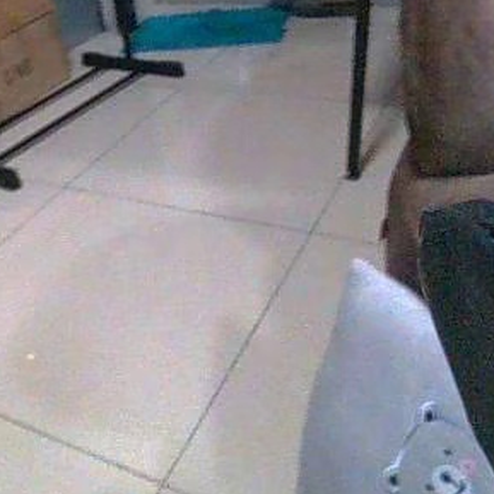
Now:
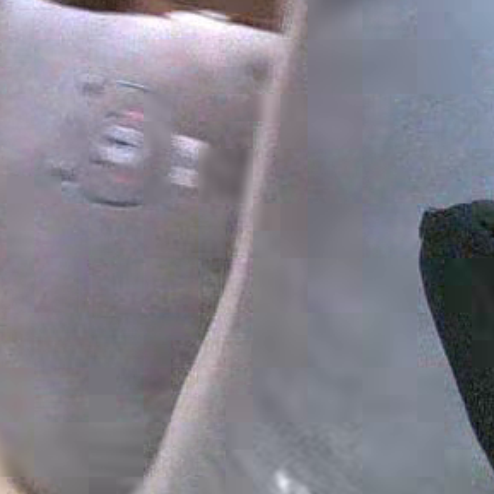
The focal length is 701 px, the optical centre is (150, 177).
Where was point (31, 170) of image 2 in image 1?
[366, 462]
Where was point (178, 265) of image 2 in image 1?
out of view
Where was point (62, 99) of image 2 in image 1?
[401, 414]
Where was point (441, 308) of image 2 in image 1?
on the gripper
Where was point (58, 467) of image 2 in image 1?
out of view
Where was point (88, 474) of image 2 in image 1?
out of view
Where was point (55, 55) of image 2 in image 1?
[399, 367]
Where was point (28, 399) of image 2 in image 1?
out of view
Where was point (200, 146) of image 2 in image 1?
out of view
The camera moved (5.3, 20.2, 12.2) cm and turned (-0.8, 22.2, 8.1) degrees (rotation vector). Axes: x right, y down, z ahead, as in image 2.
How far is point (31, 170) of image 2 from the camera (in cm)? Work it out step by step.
Same point in image 1: (366, 462)
Lens distortion: small
With the camera's turn undone = (366, 462) rotated by (0.8, -22.2, -8.1) degrees = (123, 424)
Disparity in y = 424 - 170 = 254 px
Pixels from centre = 424 - 177 = 247 px
Depth = (focal length * move down - pixels from centre * move ahead) / disparity = (701 * 20.2 - 247 * 12.2) / 254 = (14160.2 - 3013.4) / 254 = 11146.8 / 254 = 43.9 cm
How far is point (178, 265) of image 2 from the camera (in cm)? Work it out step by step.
Same point in image 1: out of view, so can't triangulate
Depth by eye ≈ 39.8 cm
